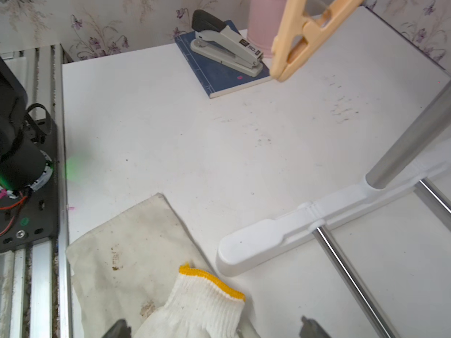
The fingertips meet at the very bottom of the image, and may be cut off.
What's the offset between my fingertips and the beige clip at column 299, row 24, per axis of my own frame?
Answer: Right by 4.8 centimeters, then up by 10.5 centimeters, then forward by 10.0 centimeters
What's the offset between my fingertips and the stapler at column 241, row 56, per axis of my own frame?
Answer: Right by 5.0 centimeters, then up by 9.5 centimeters, then forward by 43.0 centimeters
